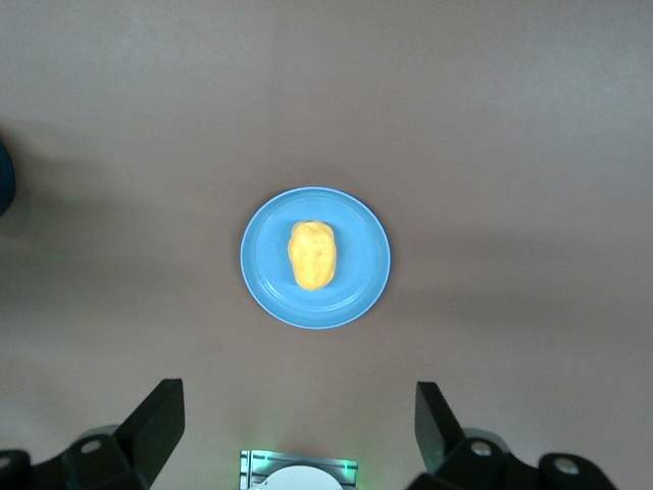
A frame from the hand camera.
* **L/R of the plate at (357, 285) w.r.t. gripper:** right
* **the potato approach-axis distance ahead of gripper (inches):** 13
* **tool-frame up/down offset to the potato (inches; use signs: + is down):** -1
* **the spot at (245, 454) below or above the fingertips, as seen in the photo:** below
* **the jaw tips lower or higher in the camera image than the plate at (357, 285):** lower
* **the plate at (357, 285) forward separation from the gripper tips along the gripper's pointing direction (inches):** 15
